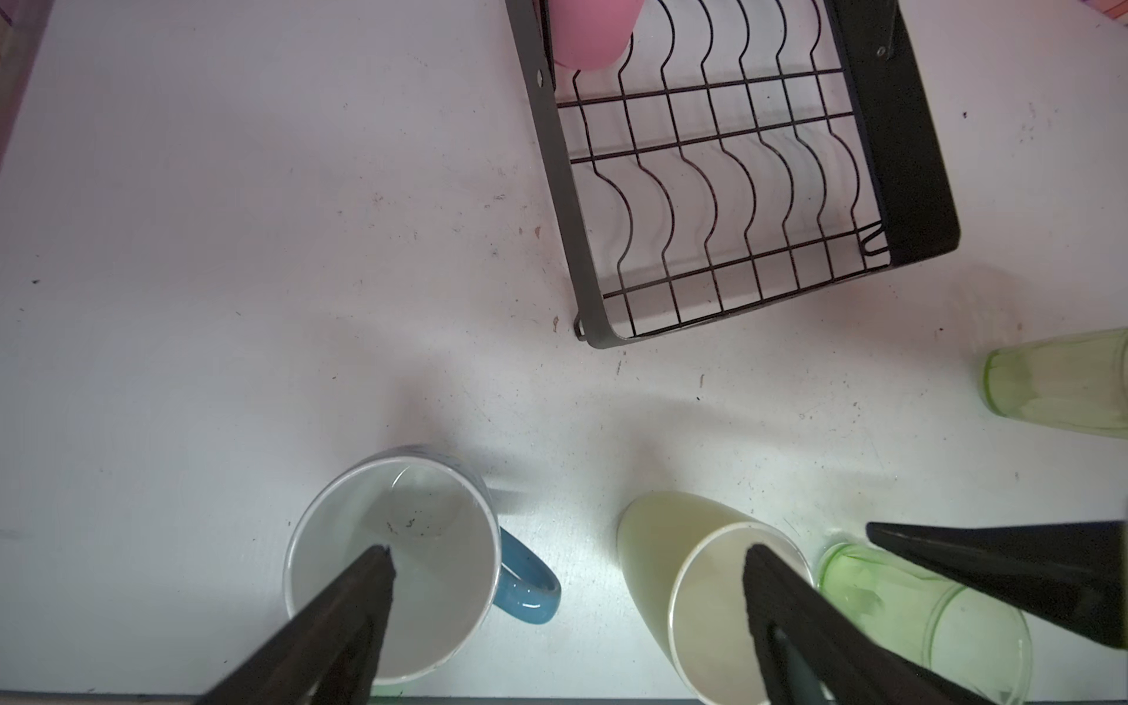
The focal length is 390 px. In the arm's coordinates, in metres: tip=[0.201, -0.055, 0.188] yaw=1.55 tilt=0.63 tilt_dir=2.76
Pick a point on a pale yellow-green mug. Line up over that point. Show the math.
Pale yellow-green mug: pixel (687, 539)
Spot straight below the gripper: (497, 459)
Offset right in the image ≈ 0.087 m
Offset up in the image ≈ -0.027 m
Image right, in the arm's axes = (cos(yaw), sin(yaw)) = (cos(1.55), sin(1.55)) = (0.021, 1.000)
Image up, in the arm's axes = (-sin(yaw), cos(yaw)) = (-1.000, 0.021)
Move = offset right × image right + offset up × image up = 0.087 × (0.021, 1.000) + (-0.027) × (-1.000, 0.021) = (0.029, 0.086) m
Goal = tip + move = (0.201, -0.055) + (0.029, 0.086) = (0.230, 0.031) m
Distance to move = √(0.029² + 0.086²) = 0.091 m
Lined up already (within 0.02 m)? 0.091 ≥ 0.02, so no
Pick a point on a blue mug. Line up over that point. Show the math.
Blue mug: pixel (472, 571)
Spot straight below the gripper: (497, 459)
Offset right in the image ≈ -0.018 m
Offset up in the image ≈ -0.035 m
Image right, in the arm's axes = (cos(yaw), sin(yaw)) = (cos(1.55), sin(1.55)) = (0.021, 1.000)
Image up, in the arm's axes = (-sin(yaw), cos(yaw)) = (-1.000, 0.021)
Move = offset right × image right + offset up × image up = -0.018 × (0.021, 1.000) + (-0.035) × (-1.000, 0.021) = (0.035, -0.019) m
Goal = tip + move = (0.201, -0.055) + (0.035, -0.019) = (0.236, -0.074) m
Distance to move = √(0.035² + (-0.019)²) = 0.040 m
Lined up already (within 0.02 m)? 0.040 ≥ 0.02, so no
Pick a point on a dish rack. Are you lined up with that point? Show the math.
Dish rack: pixel (746, 174)
Spot straight below the gripper: (497, 459)
Offset right in the image ≈ 0.183 m
Offset up in the image ≈ 0.198 m
Image right, in the arm's axes = (cos(yaw), sin(yaw)) = (cos(1.55), sin(1.55)) = (0.021, 1.000)
Image up, in the arm's axes = (-sin(yaw), cos(yaw)) = (-1.000, 0.021)
Move = offset right × image right + offset up × image up = 0.183 × (0.021, 1.000) + 0.198 × (-1.000, 0.021) = (-0.194, 0.187) m
Goal = tip + move = (0.201, -0.055) + (-0.194, 0.187) = (0.007, 0.132) m
Distance to move = √((-0.194)² + 0.187²) = 0.269 m
Lined up (within 0.02 m)? 0.269 ≥ 0.02, so no
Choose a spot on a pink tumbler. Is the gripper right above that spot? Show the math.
Pink tumbler: pixel (593, 25)
Spot straight below the gripper: (497, 459)
Offset right in the image ≈ 0.047 m
Offset up in the image ≈ 0.251 m
Image right, in the arm's axes = (cos(yaw), sin(yaw)) = (cos(1.55), sin(1.55)) = (0.021, 1.000)
Image up, in the arm's axes = (-sin(yaw), cos(yaw)) = (-1.000, 0.021)
Move = offset right × image right + offset up × image up = 0.047 × (0.021, 1.000) + 0.251 × (-1.000, 0.021) = (-0.250, 0.052) m
Goal = tip + move = (0.201, -0.055) + (-0.250, 0.052) = (-0.049, -0.003) m
Distance to move = √((-0.250)² + 0.052²) = 0.255 m
Lined up (within 0.02 m)? 0.255 ≥ 0.02, so no
